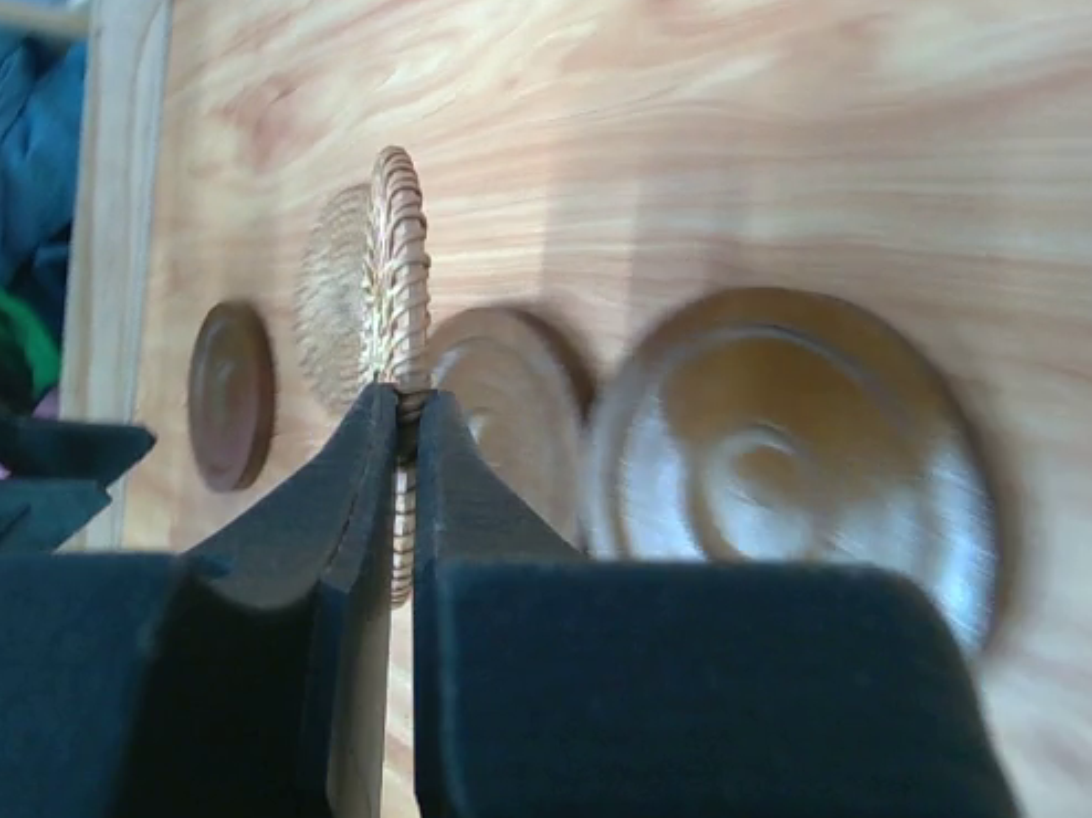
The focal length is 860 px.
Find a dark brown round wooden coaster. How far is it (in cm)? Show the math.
Pixel: (231, 363)
Edges: (232, 303), (232, 489)
Apparent size = 489 - 303 = 186 px
Physical size ≈ 10.5 cm
Distance from the camera = focal length × physical size / apparent size = 860 × 10.5 / 186 = 48.5 cm
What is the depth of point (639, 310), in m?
0.26
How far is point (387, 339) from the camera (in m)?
0.15
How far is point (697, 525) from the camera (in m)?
0.22
